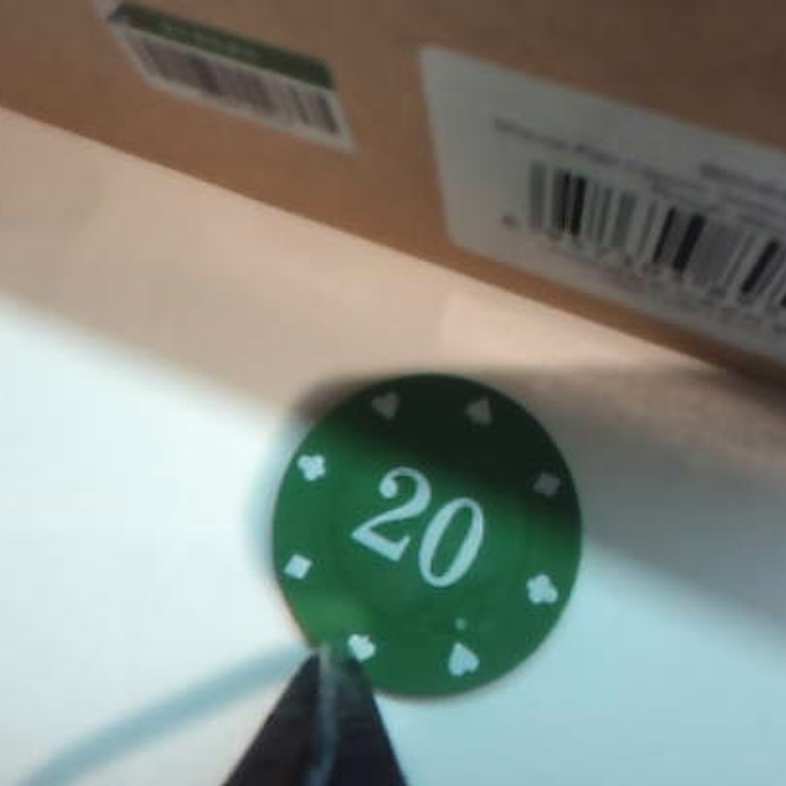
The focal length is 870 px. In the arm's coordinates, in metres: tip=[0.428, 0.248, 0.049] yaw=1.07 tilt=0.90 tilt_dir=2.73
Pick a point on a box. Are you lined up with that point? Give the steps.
Box: pixel (734, 158)
Where the gripper would land if lowered vertically: (351, 659)
Error right in the image ~ 0.039 m
Error up in the image ~ 0.039 m
Image right, in the arm's axes = (cos(yaw), sin(yaw)) = (cos(1.07), sin(1.07)) = (0.480, 0.877)
Image up, in the arm's axes = (-sin(yaw), cos(yaw)) = (-0.877, 0.480)
Move = error right * image right + error up * image up = 0.039 * (0.480, 0.877) + 0.039 * (-0.877, 0.480) = (-0.015, 0.053) m
Goal = tip + move = (0.428, 0.248) + (-0.015, 0.053) = (0.413, 0.301) m
Distance to move = sqrt((-0.015)**2 + 0.053**2) = 0.055 m
Lined up (within 0.02 m)? 0.055 >= 0.02, so no
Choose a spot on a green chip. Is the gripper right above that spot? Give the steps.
Green chip: pixel (430, 526)
Where the gripper would land if lowered vertically: (351, 659)
Error right in the image ~ 0.010 m
Error up in the image ~ 0.016 m
Image right, in the arm's axes = (cos(yaw), sin(yaw)) = (cos(1.07), sin(1.07)) = (0.480, 0.877)
Image up, in the arm's axes = (-sin(yaw), cos(yaw)) = (-0.877, 0.480)
Move = error right * image right + error up * image up = 0.010 * (0.480, 0.877) + 0.016 * (-0.877, 0.480) = (-0.009, 0.016) m
Goal = tip + move = (0.428, 0.248) + (-0.009, 0.016) = (0.419, 0.264) m
Distance to move = sqrt((-0.009)**2 + 0.016**2) = 0.018 m
Lined up (within 0.02 m)? 0.018 < 0.02, so yes
